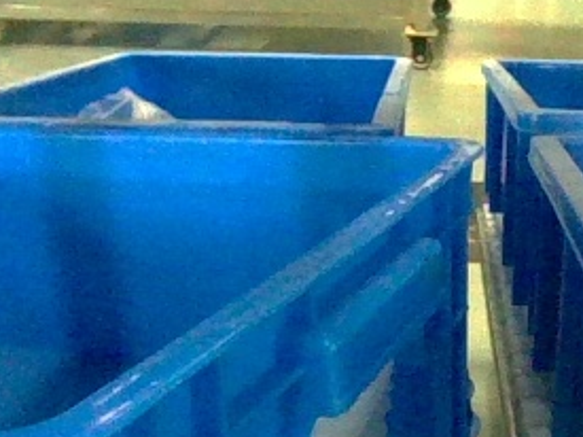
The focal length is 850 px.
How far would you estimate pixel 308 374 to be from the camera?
10.19 inches

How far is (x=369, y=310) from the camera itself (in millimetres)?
279

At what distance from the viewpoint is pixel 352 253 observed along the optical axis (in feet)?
0.928

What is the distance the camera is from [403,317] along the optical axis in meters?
0.311

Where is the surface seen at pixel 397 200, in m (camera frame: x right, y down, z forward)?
(0.043, -0.007, 0.340)

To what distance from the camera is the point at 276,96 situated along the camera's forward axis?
1.038 metres

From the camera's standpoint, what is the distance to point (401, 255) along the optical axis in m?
0.328

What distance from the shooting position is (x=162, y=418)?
0.656ft

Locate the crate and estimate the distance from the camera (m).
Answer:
(92, 404), 0.186 m

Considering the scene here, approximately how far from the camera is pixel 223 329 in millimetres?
221
